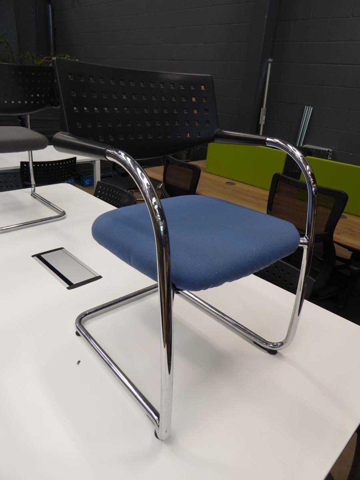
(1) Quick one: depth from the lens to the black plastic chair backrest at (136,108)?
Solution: 127.5 cm from the camera.
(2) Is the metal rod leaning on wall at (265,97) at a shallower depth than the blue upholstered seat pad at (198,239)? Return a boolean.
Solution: false
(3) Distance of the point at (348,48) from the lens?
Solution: 340.7 cm, roughly.
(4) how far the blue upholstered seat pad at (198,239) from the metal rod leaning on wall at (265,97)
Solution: About 336.4 cm.
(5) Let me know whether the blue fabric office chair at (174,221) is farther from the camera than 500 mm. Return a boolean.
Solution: true
